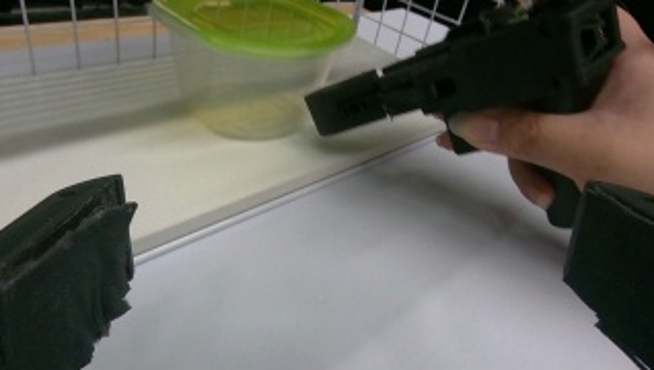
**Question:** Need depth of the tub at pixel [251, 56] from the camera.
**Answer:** It's roughly 21.0 centimetres from the lens.

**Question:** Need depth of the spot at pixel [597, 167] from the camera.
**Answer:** It's roughly 18.6 centimetres from the lens.

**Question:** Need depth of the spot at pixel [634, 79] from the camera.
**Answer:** It's roughly 18.6 centimetres from the lens.

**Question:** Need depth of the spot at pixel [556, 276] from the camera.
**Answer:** It's roughly 23.8 centimetres from the lens.

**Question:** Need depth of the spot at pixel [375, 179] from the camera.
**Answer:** It's roughly 27.5 centimetres from the lens.

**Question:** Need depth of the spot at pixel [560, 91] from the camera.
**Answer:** It's roughly 17.9 centimetres from the lens.

